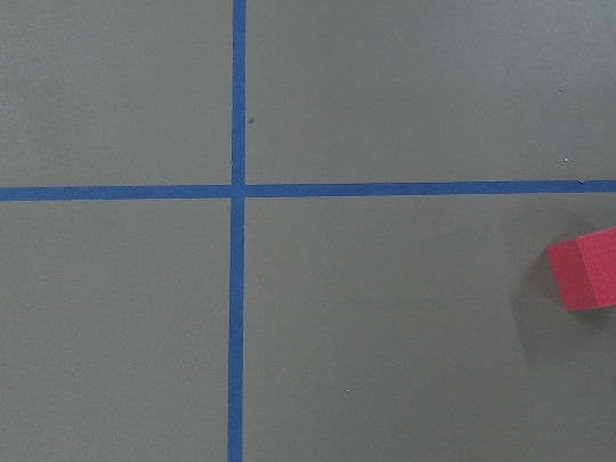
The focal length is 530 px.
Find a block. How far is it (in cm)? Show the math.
Pixel: (605, 267)
Endpoints: (594, 233), (615, 304)
Apparent size = sqrt((615 - 594)^2 + (304 - 233)^2) = 74 px
True size ≈ 4.9 cm
Distance = focal length * true size / apparent size = 530 * 4.9 / 74 = 35.1 cm
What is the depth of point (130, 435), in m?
0.363
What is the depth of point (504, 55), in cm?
43.6
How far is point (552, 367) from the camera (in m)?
0.394
